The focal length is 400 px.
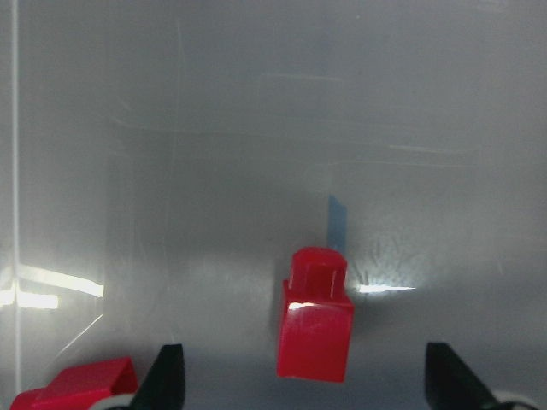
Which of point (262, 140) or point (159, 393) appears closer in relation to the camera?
point (159, 393)

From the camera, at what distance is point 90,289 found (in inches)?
8.52

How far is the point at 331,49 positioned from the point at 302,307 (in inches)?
5.22

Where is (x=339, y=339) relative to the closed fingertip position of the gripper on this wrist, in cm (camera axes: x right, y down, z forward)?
(1.7, 0.4, 2.3)

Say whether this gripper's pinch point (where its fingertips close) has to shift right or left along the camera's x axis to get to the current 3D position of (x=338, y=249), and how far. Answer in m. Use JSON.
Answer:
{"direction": "right", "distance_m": 0.022}

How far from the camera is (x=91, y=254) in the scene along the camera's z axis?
21.5 centimetres

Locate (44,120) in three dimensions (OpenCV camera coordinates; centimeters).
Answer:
(-12.2, -4.5, 20.7)

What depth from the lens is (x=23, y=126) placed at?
20.7 cm

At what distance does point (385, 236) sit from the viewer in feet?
0.718

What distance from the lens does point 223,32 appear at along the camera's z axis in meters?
0.205

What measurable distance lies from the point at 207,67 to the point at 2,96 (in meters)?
0.108

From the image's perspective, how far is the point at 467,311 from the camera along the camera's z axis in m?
0.224

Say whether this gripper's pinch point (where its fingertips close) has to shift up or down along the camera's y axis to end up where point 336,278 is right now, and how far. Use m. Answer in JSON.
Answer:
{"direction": "up", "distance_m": 0.023}

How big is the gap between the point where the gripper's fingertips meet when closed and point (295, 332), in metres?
0.023

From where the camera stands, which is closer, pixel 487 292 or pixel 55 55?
pixel 55 55

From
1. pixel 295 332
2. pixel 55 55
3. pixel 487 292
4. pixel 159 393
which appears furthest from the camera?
pixel 487 292

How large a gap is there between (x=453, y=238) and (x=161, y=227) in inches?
6.33

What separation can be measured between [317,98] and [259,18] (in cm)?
5.1

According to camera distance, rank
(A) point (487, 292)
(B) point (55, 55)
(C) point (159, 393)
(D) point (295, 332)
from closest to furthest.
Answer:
1. (C) point (159, 393)
2. (D) point (295, 332)
3. (B) point (55, 55)
4. (A) point (487, 292)

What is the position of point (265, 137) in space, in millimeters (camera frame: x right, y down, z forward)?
(-6, -36, 211)

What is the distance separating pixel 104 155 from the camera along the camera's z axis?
210mm

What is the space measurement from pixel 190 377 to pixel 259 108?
155 millimetres

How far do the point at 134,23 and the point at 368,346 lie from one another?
0.708 feet

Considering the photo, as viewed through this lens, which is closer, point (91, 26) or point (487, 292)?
point (91, 26)

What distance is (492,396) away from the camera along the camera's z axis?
11.2 cm

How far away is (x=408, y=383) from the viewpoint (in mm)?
228

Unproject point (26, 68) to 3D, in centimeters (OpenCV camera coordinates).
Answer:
(-13.0, -7.0, 20.4)
